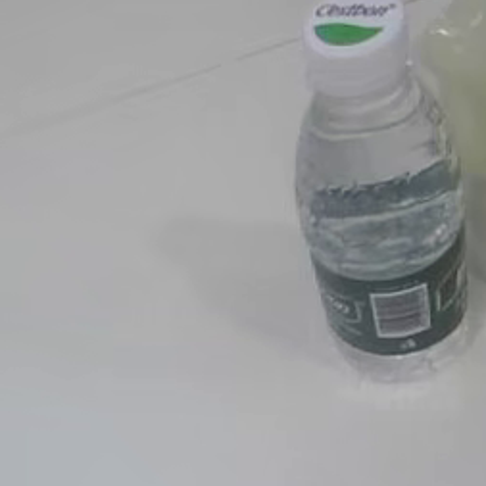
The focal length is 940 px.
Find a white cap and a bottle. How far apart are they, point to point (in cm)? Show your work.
White cap: at (358, 25), depth ≈ 28.0 cm
Bottle: at (379, 189), depth ≈ 32.0 cm
Offset in the image plane ≈ 4.4 cm
Depth offset = 32.0 - 28.0 = 4.0 cm
Straight-line distance = √(offset in the image plane² + depth offset²) = √(4.4² + 4.0²) = 5.9 cm
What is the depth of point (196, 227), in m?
0.495
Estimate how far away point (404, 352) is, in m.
0.386
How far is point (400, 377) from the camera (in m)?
0.404
